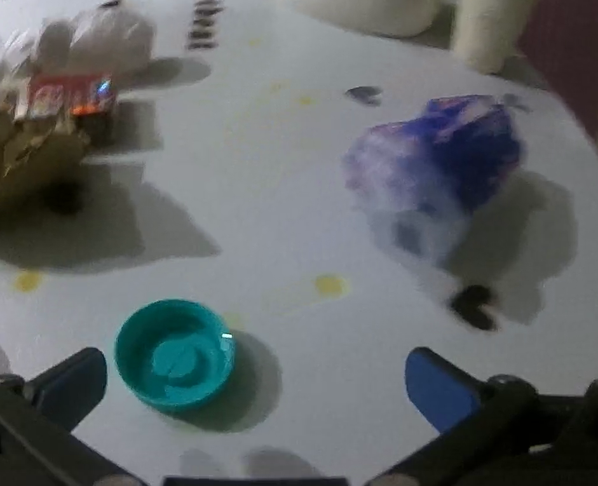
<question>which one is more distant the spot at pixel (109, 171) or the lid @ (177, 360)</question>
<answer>The spot at pixel (109, 171).</answer>
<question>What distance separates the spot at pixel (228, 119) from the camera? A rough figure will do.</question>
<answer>13 inches.</answer>
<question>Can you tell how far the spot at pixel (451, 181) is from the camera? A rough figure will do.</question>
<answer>9 inches.</answer>
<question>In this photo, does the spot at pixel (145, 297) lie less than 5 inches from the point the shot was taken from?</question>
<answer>No.</answer>
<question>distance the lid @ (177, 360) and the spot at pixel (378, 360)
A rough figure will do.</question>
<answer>4 inches.</answer>
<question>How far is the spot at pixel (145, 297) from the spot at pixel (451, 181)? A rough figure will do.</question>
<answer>6 inches.</answer>
